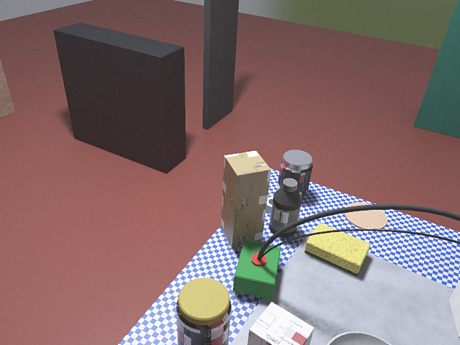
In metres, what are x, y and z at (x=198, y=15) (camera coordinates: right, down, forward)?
(-0.408, -2.005, 5.134)

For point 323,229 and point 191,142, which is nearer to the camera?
point 323,229

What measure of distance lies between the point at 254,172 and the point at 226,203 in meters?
0.112

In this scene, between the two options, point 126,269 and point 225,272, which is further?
point 126,269

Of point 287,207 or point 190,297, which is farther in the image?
point 287,207

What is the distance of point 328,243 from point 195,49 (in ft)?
11.625

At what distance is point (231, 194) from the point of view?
0.776 m

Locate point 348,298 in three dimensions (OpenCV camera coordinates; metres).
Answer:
(0.220, 0.233, 0.744)

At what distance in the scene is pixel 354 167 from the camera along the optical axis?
94.32 inches

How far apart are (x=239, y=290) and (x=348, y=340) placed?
203mm

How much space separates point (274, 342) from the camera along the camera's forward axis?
0.608 metres

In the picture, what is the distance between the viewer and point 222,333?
58.7 centimetres

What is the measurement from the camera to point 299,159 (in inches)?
37.20

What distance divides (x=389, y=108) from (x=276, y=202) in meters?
2.606

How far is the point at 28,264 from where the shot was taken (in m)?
1.664

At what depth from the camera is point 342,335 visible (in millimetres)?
645

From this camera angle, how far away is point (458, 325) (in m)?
0.696
